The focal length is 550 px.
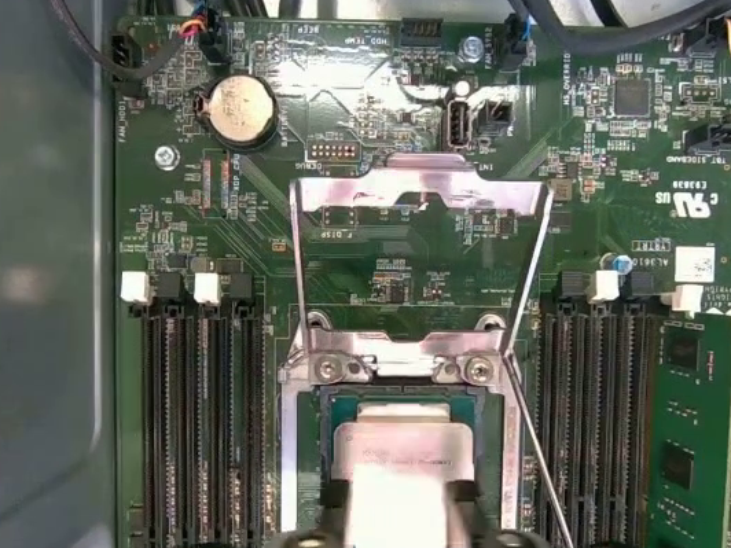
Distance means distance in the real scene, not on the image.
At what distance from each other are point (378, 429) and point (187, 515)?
6.8 centimetres

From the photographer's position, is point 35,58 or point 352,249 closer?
point 35,58

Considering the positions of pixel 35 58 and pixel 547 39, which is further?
pixel 547 39

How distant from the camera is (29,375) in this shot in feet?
0.43

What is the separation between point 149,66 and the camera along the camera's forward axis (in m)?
0.16

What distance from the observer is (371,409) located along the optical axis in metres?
0.17

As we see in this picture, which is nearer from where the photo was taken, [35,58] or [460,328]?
[35,58]

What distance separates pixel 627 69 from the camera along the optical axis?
0.17 m

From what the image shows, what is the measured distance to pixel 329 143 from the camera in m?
0.17

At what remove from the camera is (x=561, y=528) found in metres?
0.17

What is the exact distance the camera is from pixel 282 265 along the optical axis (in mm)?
172

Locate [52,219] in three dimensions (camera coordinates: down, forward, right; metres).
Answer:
(-0.014, 0.142, -0.081)

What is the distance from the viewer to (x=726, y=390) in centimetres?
14.1

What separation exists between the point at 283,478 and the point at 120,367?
0.06m

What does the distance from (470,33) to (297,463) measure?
14.6 cm

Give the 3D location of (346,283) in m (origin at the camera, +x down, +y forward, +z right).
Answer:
(0.003, 0.172, -0.006)

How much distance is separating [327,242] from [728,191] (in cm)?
13.0

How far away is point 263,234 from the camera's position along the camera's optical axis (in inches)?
6.77

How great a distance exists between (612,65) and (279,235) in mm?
119

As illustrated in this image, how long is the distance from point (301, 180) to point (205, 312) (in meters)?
0.06

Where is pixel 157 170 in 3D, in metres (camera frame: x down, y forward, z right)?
(-0.032, 0.172, -0.065)
